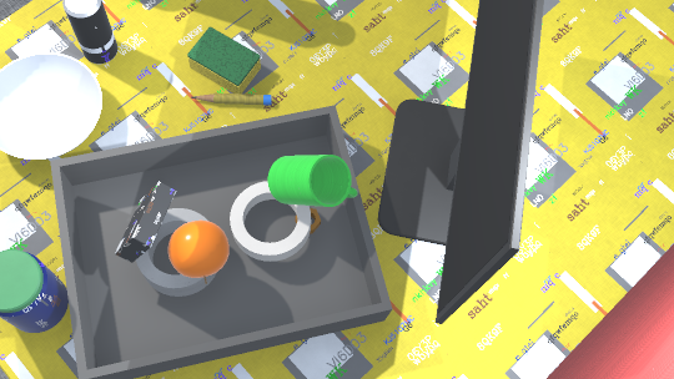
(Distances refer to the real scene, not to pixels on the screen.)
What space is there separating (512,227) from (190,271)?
45.4 cm

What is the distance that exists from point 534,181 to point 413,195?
18.6 centimetres

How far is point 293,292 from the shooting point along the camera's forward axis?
41.91 inches

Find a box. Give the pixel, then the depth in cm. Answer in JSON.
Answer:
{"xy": [145, 222], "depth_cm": 94.8}

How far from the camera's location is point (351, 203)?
1.065 meters

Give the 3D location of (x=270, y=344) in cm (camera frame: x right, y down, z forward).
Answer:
(-8.9, 20.6, 102.0)

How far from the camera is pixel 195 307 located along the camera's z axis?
1.046 m

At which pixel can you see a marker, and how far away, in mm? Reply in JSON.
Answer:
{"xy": [236, 99], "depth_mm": 1151}

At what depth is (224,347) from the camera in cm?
95.9

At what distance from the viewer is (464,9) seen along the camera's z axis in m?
1.258

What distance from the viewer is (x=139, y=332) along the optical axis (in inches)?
40.45

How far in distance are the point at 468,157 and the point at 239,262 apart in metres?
0.356

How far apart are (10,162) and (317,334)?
0.511 meters

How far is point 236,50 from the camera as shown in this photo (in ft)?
3.786

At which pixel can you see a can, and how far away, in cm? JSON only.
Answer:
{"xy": [90, 24], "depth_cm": 106.8}

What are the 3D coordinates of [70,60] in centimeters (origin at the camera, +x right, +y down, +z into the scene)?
(-39.2, -19.0, 111.7)

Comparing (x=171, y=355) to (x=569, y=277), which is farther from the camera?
(x=569, y=277)

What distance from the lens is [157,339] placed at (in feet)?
3.366
